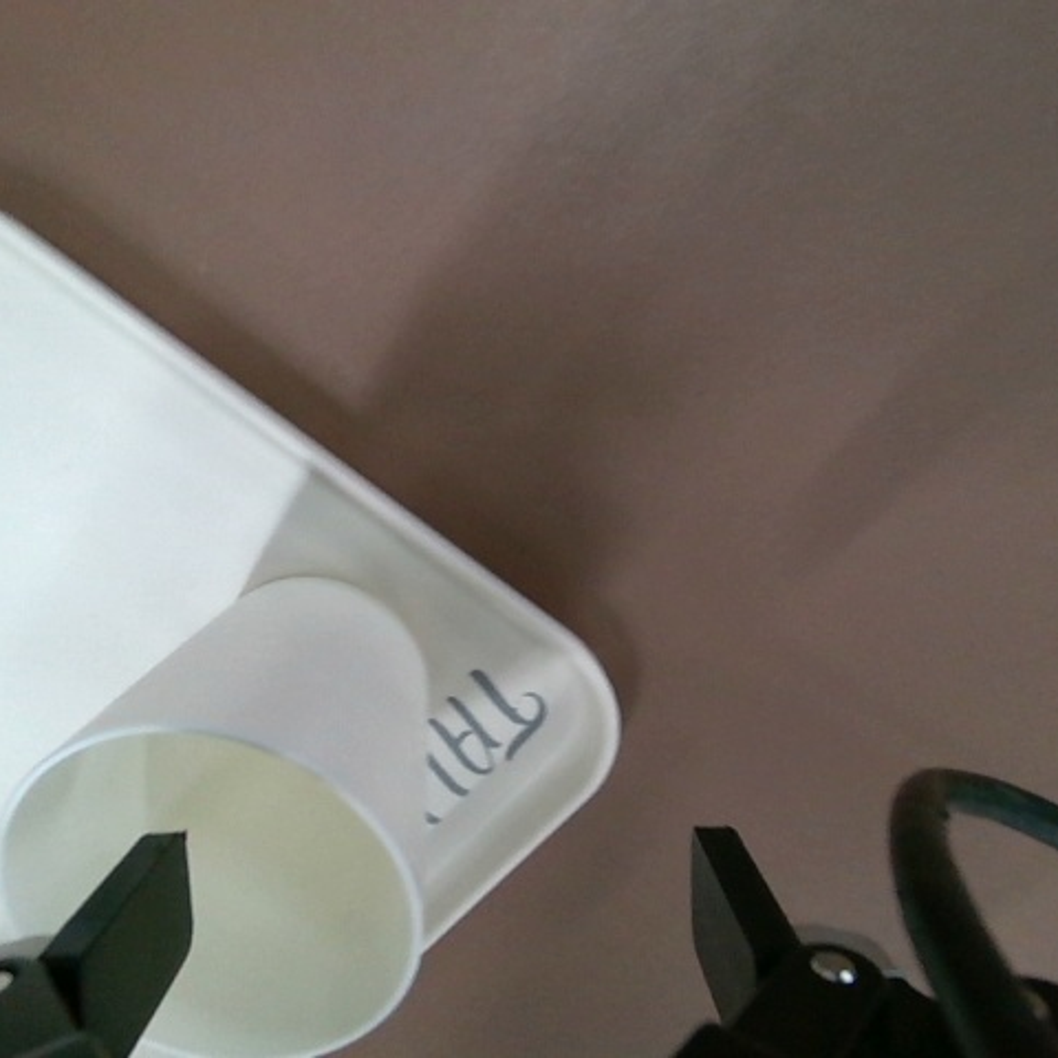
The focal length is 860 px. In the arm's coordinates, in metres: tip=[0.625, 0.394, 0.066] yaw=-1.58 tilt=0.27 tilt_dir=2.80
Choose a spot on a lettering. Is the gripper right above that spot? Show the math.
Lettering: at (481, 739)
Going straight down, the gripper lands at: (440, 843)
Error right in the picture ≈ 0.002 m
Error up in the picture ≈ -0.020 m, after correcting for the viewing angle (in raw pixels, the point is above the landing spot)
Picture right, in the arm's axes = (cos(yaw), sin(yaw)) = (cos(-1.58), sin(-1.58)) = (-0.009, -1.000)
Picture up, in the arm's axes = (-sin(yaw), cos(yaw)) = (1.000, -0.009)
Move = error right × picture right + error up × picture up = 0.002 × (-0.009, -1.000) + (-0.020) × (1.000, -0.009) = (-0.020, -0.002) m
New position = tip + move = (0.625, 0.394) + (-0.020, -0.002) = (0.605, 0.392) m
Length of the move = √((-0.020)² + (-0.002)²) = 0.02010 m
Lined up (within 0.02 m)? 0.02010 ≥ 0.02, so no
